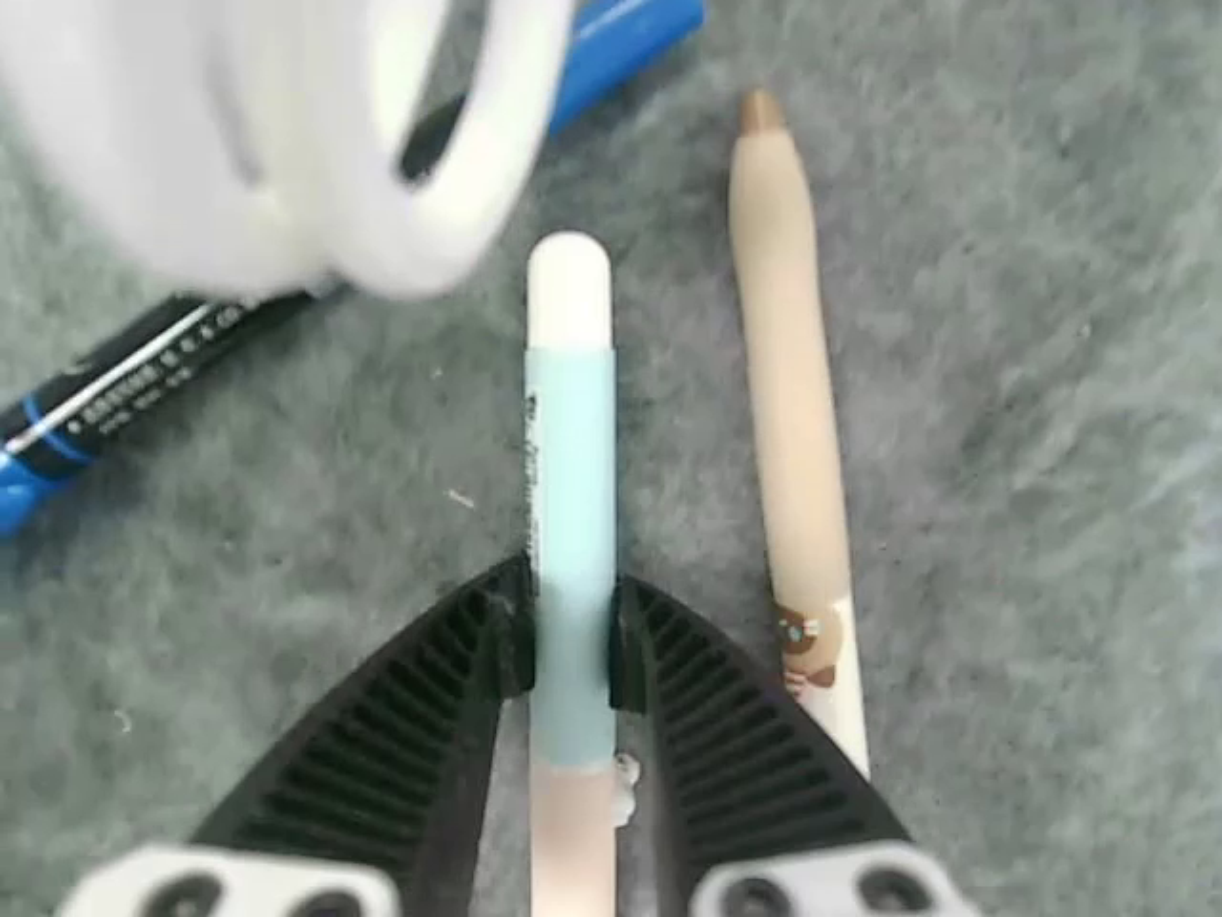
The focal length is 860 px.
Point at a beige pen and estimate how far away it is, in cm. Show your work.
Location: (793, 421)
Edge pixels: (755, 439), (834, 431)
Apparent size = √((834 - 755)² + (439 - 431)²) = 79 px
Actual size ≈ 1.1 cm
Distance = focal length × actual size / apparent size = 860 × 1.1 / 79 = 12.0 cm
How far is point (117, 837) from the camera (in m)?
0.125
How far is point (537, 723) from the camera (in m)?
0.120
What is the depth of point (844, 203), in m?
0.117
